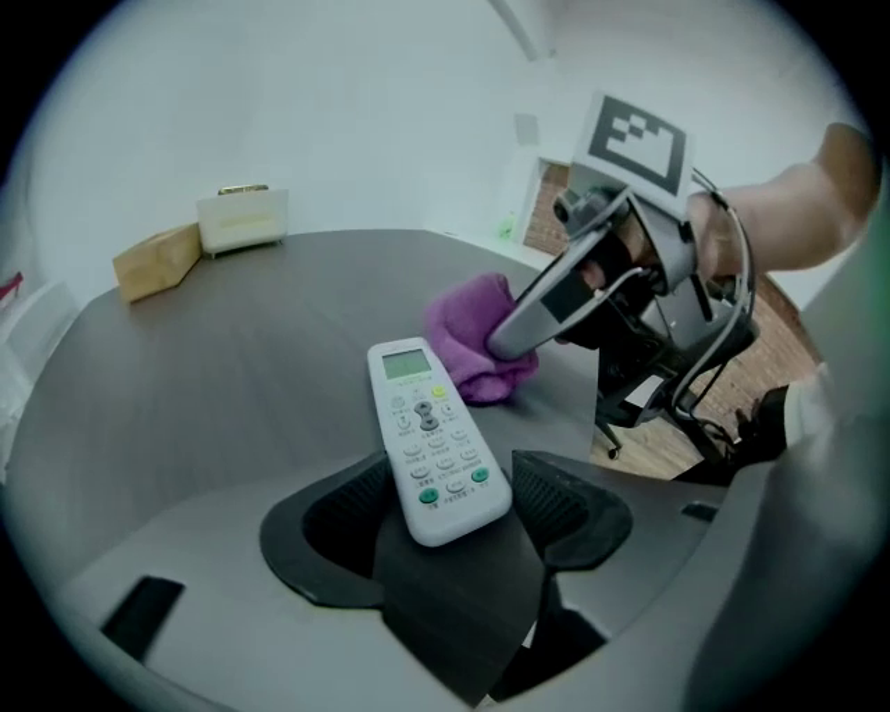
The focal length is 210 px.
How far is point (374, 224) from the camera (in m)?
0.693
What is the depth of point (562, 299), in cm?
10.6
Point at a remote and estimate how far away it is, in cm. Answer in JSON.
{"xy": [452, 488], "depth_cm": 7.7}
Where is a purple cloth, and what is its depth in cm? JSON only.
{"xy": [467, 312], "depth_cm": 14.3}
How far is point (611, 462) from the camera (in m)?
0.865
